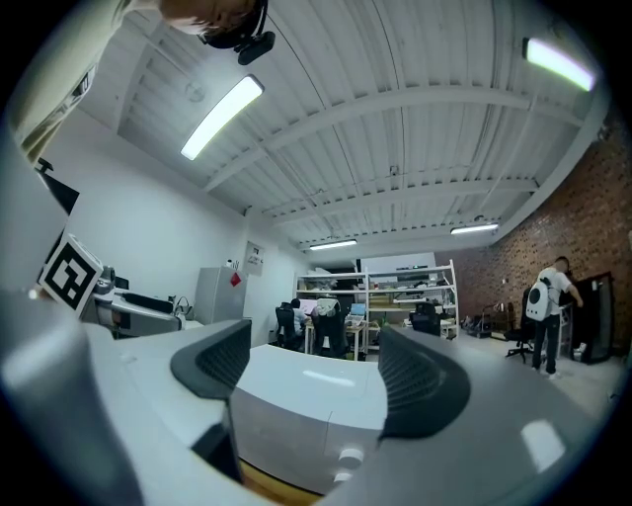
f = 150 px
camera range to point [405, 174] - 2.111 meters.
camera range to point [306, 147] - 1.878 meters.
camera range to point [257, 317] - 2.857 meters.
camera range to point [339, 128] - 1.598 meters.
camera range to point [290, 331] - 2.745 meters.
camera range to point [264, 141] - 1.676 meters.
